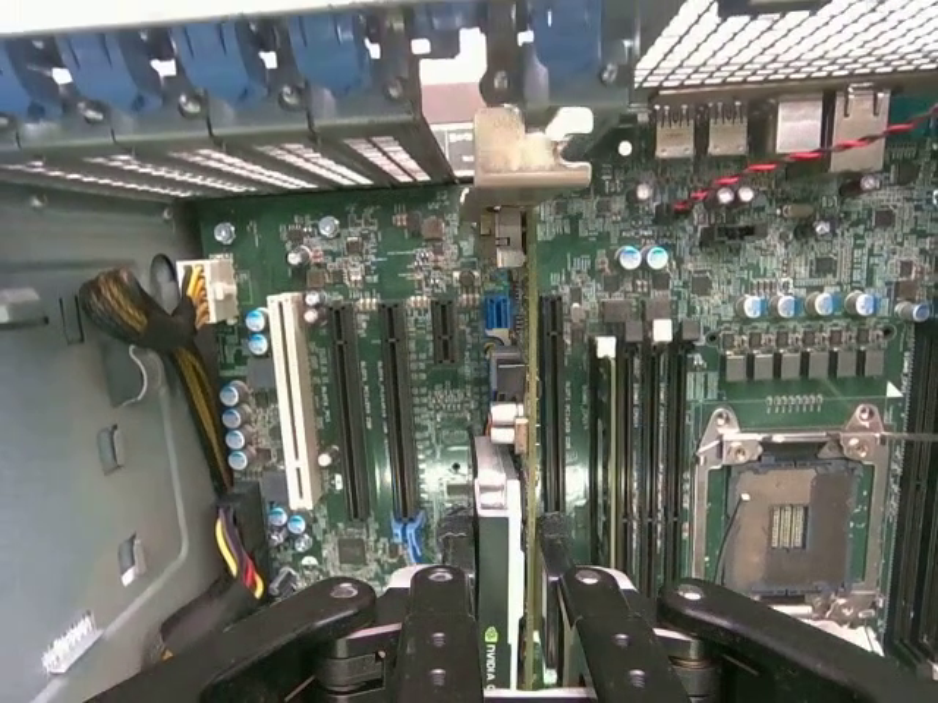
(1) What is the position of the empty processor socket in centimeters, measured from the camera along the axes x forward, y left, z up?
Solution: (23.4, -13.3, -6.3)
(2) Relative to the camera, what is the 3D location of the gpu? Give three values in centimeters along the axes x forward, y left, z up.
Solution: (13.9, -0.8, -3.7)
